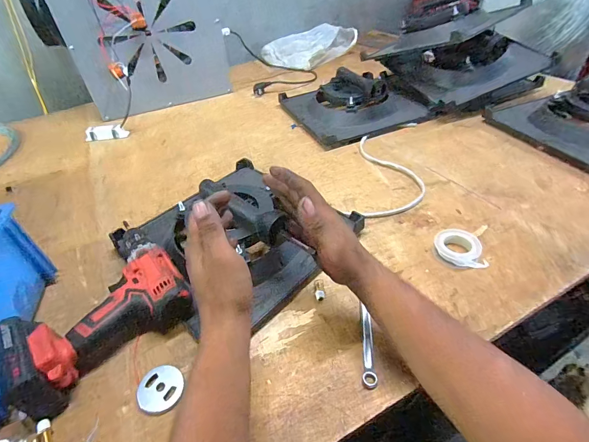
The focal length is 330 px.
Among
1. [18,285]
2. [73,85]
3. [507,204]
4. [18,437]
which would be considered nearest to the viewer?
[18,437]

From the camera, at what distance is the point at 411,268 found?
483 mm

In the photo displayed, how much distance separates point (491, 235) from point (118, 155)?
2.674ft

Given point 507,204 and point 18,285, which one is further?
point 507,204

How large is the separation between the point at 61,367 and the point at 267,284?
0.824 ft

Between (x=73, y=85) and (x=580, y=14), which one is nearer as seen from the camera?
(x=580, y=14)

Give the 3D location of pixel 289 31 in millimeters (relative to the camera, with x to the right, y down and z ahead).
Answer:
(-19, -751, 1304)

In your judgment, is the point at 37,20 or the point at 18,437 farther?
the point at 37,20

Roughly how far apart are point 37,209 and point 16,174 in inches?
8.02

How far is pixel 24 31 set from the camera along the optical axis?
37.31 inches

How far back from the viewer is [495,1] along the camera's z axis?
1.060 meters

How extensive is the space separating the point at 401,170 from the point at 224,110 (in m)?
0.566

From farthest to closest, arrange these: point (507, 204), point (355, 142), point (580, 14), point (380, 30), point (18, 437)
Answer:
point (380, 30), point (580, 14), point (355, 142), point (507, 204), point (18, 437)

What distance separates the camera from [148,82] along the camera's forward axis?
94.0 cm

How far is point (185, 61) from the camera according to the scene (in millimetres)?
957

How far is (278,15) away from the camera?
4.112 ft

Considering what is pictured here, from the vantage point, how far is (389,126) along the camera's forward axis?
826 mm

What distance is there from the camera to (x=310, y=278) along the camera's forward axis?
468 millimetres

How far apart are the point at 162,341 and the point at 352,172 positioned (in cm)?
45.7

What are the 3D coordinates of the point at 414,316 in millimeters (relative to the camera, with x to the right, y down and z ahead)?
(118, 95, 335)

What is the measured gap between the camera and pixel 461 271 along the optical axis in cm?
47.4

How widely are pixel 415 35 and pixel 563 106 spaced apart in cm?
38.8

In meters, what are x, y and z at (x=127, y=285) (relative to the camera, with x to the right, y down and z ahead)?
(-0.214, 0.083, 0.419)
